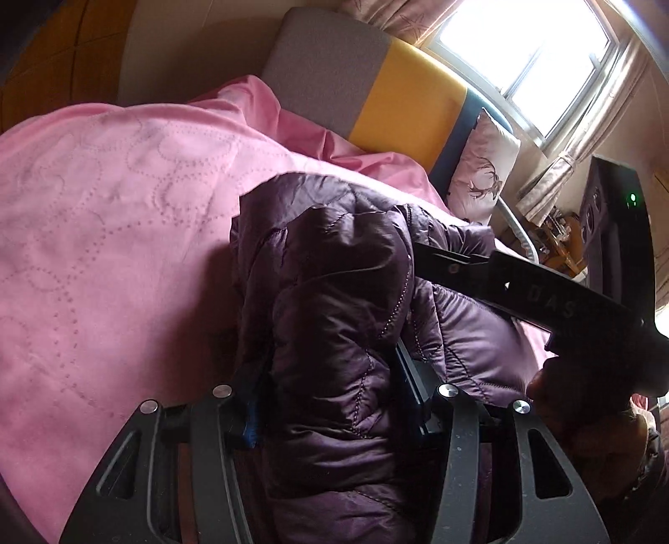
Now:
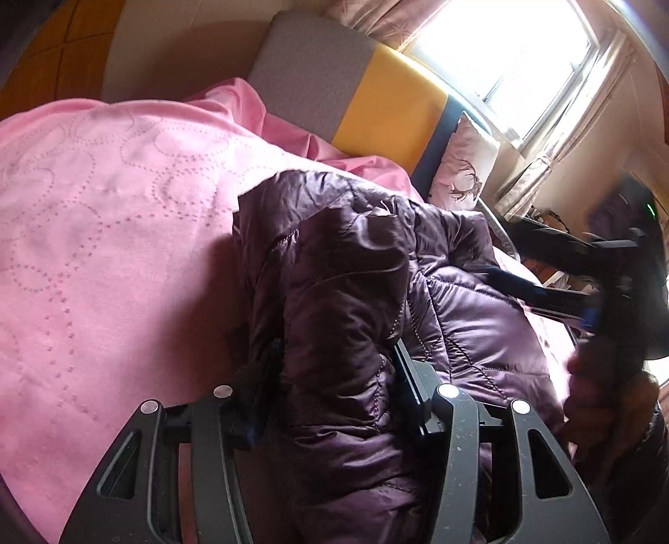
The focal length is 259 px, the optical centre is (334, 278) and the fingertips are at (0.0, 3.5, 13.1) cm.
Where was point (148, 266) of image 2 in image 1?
[145, 271]
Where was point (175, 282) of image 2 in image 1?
[167, 286]
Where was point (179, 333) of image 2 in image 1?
[173, 335]
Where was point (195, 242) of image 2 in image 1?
[187, 248]
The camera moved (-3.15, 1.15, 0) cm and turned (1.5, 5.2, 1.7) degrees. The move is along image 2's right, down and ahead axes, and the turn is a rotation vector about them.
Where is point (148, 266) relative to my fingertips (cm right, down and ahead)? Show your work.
Match in image 1: (145, 271)
Lens distortion: too large to triangulate
Estimated depth ≈ 14.9 cm
Right of the camera ≈ -13.2 cm
Down from the camera ≈ -0.9 cm
From the fingertips = (right, down, depth) - fingertips = (-13.2, -0.9, 14.9) - (0.0, 3.5, 13.1) = (-13.2, -4.4, 1.8) cm
If I closed now, would that point be between the fingertips? no
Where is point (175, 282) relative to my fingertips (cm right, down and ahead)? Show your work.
Match in image 1: (167, 286)
Lens distortion: too large to triangulate
Estimated depth ≈ 15.3 cm
Right of the camera ≈ -10.9 cm
Down from the camera ≈ 0.3 cm
From the fingertips = (right, down, depth) - fingertips = (-10.9, 0.3, 15.3) - (0.0, 3.5, 13.1) = (-10.9, -3.2, 2.2) cm
If I closed now, would that point be between the fingertips? no
